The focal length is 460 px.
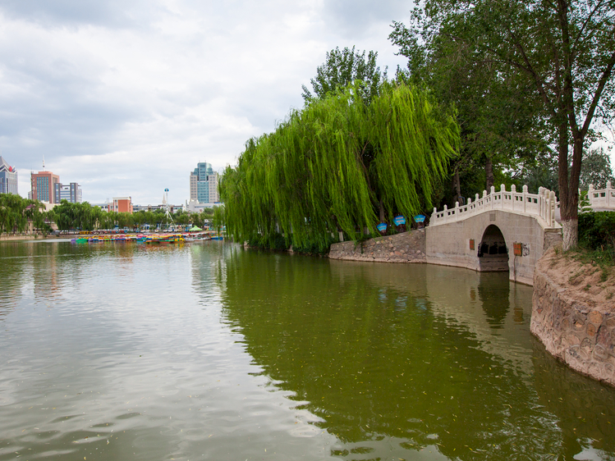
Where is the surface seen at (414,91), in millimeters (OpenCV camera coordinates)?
(5261, -6939, 23434)

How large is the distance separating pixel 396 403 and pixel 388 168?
60.6 feet

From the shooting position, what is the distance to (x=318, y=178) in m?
24.3

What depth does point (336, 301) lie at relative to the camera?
13076 mm

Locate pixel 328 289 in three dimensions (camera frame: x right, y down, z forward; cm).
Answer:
(69, 198, 1547)

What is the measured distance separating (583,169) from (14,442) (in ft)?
167

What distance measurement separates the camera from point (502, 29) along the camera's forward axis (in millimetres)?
10678

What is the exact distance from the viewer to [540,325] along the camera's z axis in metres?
8.87

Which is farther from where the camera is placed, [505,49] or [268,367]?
[505,49]

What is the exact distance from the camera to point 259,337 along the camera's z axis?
29.4 feet

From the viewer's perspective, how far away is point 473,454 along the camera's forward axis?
4.60 metres

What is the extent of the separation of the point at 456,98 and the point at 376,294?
6.15 metres

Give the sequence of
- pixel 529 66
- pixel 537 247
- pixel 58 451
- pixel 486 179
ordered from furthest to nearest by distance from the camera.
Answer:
pixel 486 179 → pixel 537 247 → pixel 529 66 → pixel 58 451

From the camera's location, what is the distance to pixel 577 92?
10.9m

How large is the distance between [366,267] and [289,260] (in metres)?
6.43

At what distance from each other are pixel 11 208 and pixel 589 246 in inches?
3065

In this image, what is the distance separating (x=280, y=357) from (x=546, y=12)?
910 centimetres

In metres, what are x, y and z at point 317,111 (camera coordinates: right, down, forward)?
(0.48, -6.48, 25.04)

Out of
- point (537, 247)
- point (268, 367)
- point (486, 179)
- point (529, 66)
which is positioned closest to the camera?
point (268, 367)

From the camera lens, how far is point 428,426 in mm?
5193

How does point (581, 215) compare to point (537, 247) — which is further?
point (537, 247)

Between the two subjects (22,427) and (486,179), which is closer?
(22,427)

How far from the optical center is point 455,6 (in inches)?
461
